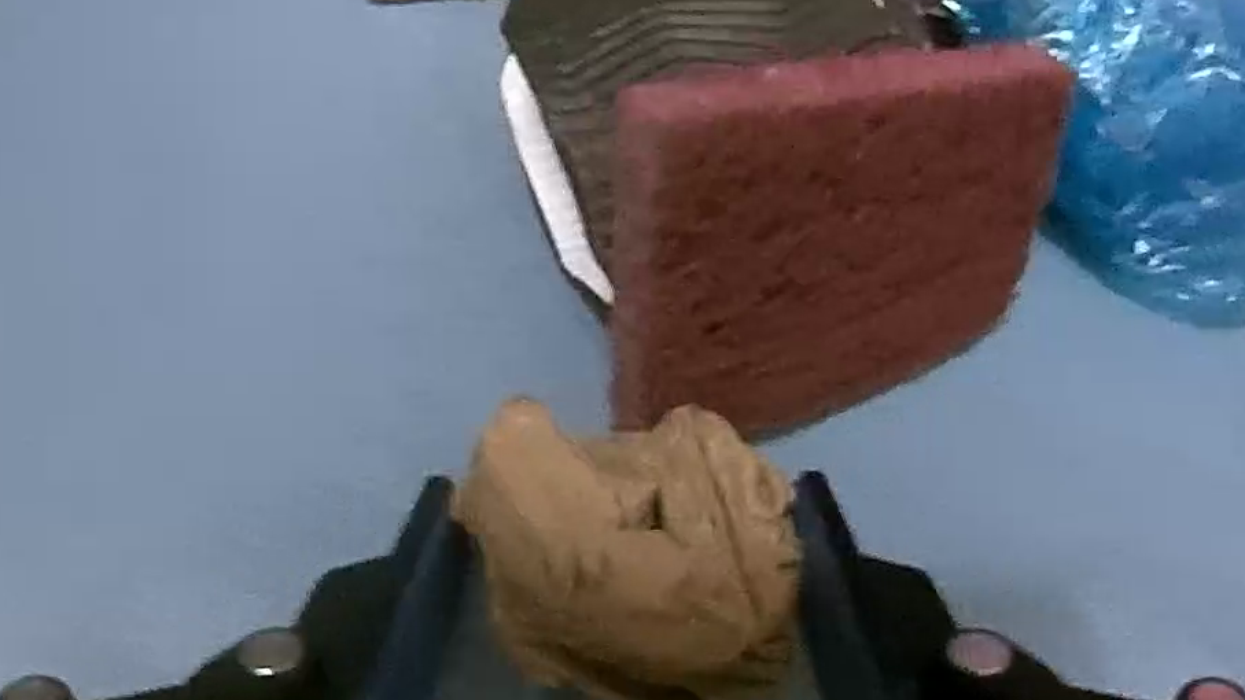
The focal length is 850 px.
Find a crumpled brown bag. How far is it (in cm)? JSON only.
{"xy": [638, 575], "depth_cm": 9.2}
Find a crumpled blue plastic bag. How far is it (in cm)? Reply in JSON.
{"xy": [1150, 114], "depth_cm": 15.0}
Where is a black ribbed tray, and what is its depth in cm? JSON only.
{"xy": [703, 28], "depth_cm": 14.0}
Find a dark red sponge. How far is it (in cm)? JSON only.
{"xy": [827, 236], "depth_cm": 12.5}
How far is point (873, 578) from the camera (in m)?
0.089
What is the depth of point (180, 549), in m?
0.123
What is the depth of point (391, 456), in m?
0.138
